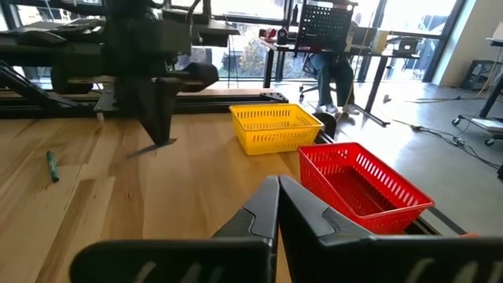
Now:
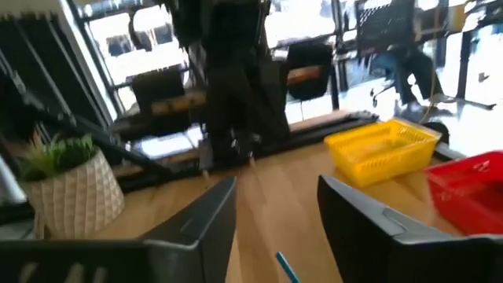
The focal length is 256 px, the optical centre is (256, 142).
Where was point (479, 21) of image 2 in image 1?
[394, 51]
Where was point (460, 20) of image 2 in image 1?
[382, 44]
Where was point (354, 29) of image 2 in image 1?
[299, 23]
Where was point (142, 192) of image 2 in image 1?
[13, 122]
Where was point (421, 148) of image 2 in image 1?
[306, 131]
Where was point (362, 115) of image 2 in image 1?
[275, 96]
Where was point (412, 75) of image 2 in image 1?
[334, 80]
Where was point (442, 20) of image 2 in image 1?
[369, 40]
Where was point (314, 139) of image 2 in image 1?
[224, 107]
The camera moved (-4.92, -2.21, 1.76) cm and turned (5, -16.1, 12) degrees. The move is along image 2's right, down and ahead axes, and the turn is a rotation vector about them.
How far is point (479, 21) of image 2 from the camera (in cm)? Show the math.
In image 1: (394, 51)
Lens distortion: small
Corrected for the turn = (394, 51) rotated by (-5, 16.1, -12) degrees = (472, 20)
Disparity in x = 472 - 479 = -7 px, too small to triangulate
Depth ≈ 217.1 cm
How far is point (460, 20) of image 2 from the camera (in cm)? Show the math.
In image 1: (382, 44)
Lens distortion: small
Corrected for the turn = (382, 44) rotated by (-5, 16.1, -12) degrees = (454, 17)
Disparity in x = 454 - 460 = -6 px, too small to triangulate
Depth ≈ 213.8 cm
